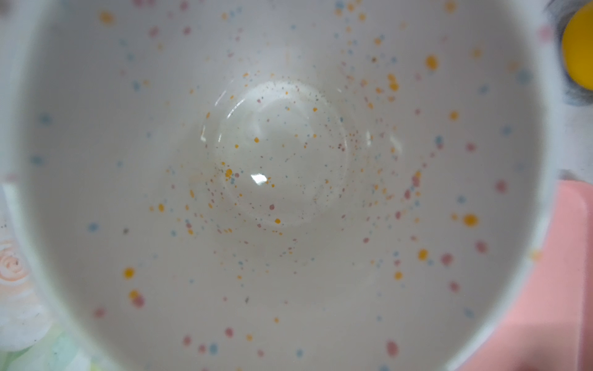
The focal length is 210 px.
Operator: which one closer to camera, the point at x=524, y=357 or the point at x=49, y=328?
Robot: The nearer to the camera, of the point at x=524, y=357 and the point at x=49, y=328, is the point at x=49, y=328.
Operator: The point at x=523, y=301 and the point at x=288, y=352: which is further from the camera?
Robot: In terms of distance to the camera, between the point at x=523, y=301 and the point at x=288, y=352 the larger belongs to the point at x=523, y=301.
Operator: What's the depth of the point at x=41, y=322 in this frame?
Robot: From where the picture was taken, the point at x=41, y=322 is about 16.6 cm away.
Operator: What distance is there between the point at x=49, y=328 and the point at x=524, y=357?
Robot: The Euclidean distance from the point at x=49, y=328 to the point at x=524, y=357 measures 42.7 cm.
